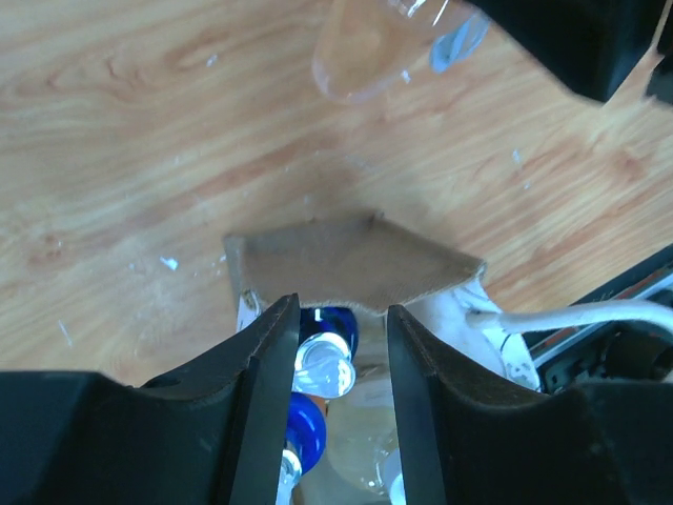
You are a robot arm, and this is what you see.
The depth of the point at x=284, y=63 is 12.8 inches.
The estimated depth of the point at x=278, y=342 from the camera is 4.1 inches.
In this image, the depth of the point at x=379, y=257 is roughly 10.7 inches.
